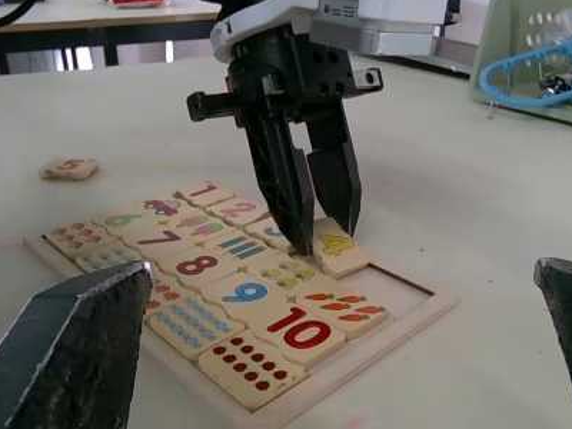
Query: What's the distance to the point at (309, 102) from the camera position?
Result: 11.2 inches
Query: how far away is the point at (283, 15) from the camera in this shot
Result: 9.6 inches
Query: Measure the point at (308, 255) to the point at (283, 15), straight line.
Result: 4.6 inches
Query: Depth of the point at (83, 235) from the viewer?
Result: 12.3 inches
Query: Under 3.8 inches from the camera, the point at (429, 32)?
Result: No
